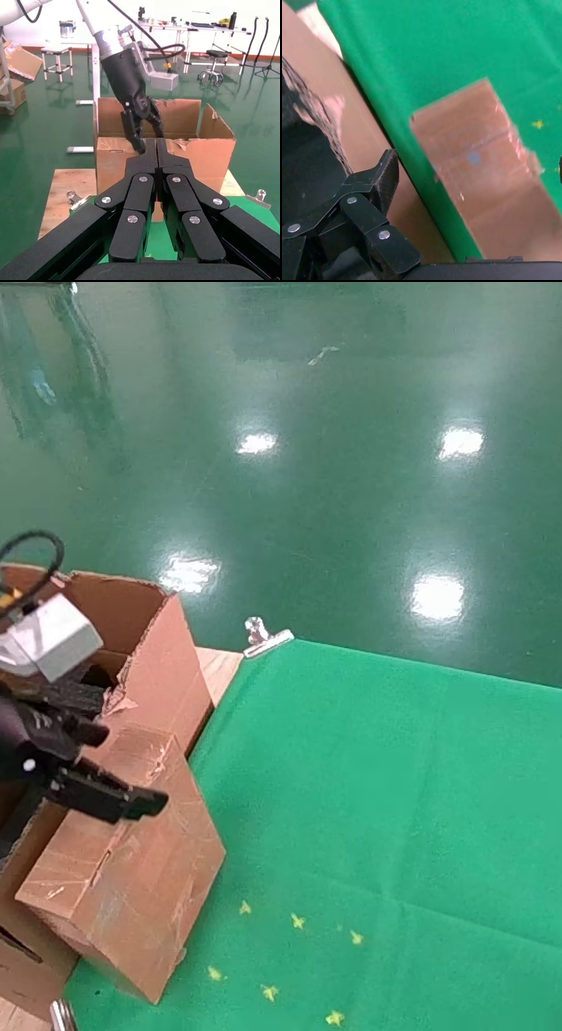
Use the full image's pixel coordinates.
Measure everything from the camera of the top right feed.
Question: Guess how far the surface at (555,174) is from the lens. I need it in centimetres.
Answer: 34.1 cm.

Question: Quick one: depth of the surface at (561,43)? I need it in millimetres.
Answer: 351 mm.

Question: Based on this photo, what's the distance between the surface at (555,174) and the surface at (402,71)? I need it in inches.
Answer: 10.4 in.

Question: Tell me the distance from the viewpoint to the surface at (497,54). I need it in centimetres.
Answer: 35.8 cm.

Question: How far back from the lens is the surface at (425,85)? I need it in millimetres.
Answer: 366 mm.

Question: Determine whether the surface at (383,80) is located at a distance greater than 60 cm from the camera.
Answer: No.

